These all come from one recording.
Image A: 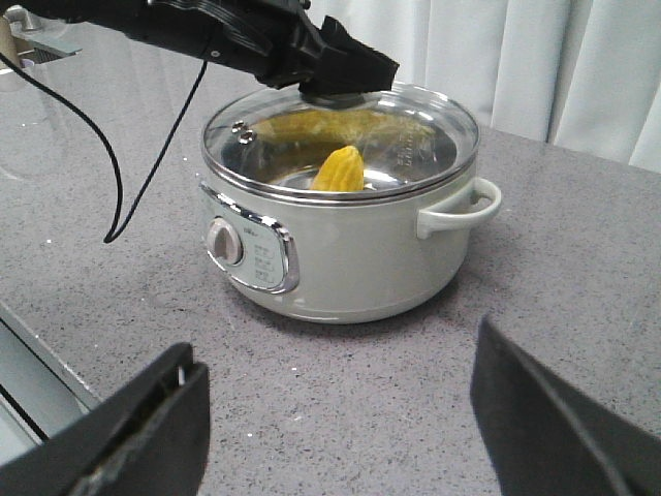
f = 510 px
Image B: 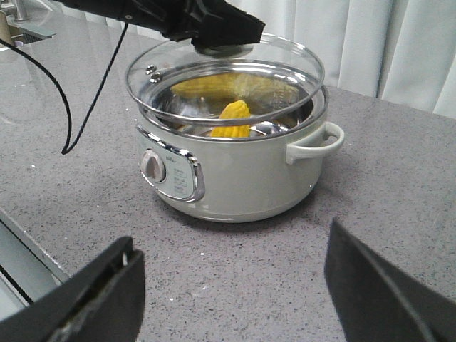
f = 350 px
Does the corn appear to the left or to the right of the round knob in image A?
Right.
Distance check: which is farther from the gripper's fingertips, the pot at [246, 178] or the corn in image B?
The corn.
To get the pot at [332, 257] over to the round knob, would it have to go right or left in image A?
Left.
